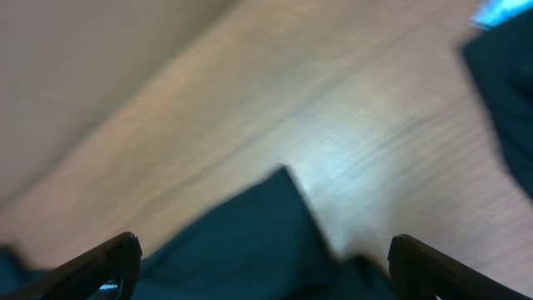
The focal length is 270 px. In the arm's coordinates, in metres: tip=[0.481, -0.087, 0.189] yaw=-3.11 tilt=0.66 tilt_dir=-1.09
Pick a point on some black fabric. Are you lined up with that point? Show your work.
Black fabric: pixel (248, 254)
Going straight down, the gripper lands at: (325, 211)
Gap right in the picture ≈ -0.086 m
Gap up in the picture ≈ -0.048 m
Picture right, in the arm's axes = (cos(yaw), sin(yaw)) = (cos(-3.11), sin(-3.11)) = (-1.000, -0.032)
Picture up, in the arm's axes = (-sin(yaw), cos(yaw)) = (0.032, -1.000)
Move = gap right * picture right + gap up * picture up = -0.086 * (-1.000, -0.032) + (-0.048) * (0.032, -1.000) = (0.084, 0.051) m
Goal = tip + move = (0.481, -0.087) + (0.084, 0.051) = (0.565, -0.036) m
Length of the move = sqrt(0.084^2 + 0.051^2) = 0.098 m
Lined up (within 0.02 m)? 0.098 >= 0.02, so no
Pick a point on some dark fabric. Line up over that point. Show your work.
Dark fabric: pixel (498, 52)
Going straight down, the gripper lands at: (325, 211)
Gap right in the picture ≈ 0.157 m
Gap up in the picture ≈ 0.142 m
Picture right, in the arm's axes = (cos(yaw), sin(yaw)) = (cos(-3.11), sin(-3.11)) = (-1.000, -0.032)
Picture up, in the arm's axes = (-sin(yaw), cos(yaw)) = (0.032, -1.000)
Move = gap right * picture right + gap up * picture up = 0.157 * (-1.000, -0.032) + 0.142 * (0.032, -1.000) = (-0.152, -0.147) m
Goal = tip + move = (0.481, -0.087) + (-0.152, -0.147) = (0.329, -0.234) m
Length of the move = sqrt((-0.152)^2 + (-0.147)^2) = 0.211 m
Already lined up (within 0.02 m)? 0.211 >= 0.02, so no
